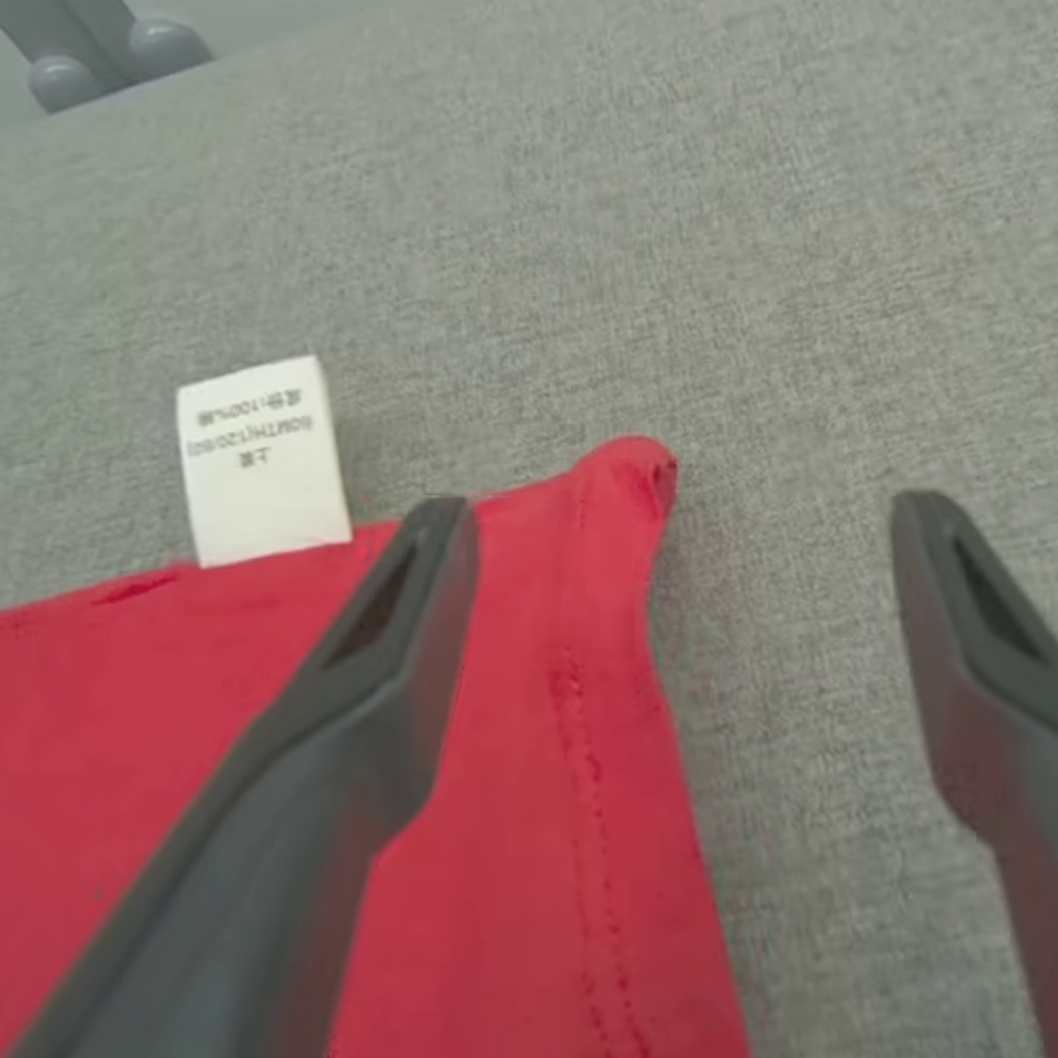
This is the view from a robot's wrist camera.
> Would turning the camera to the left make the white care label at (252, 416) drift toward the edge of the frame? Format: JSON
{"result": "no"}
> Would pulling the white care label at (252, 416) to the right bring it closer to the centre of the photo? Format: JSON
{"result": "yes"}
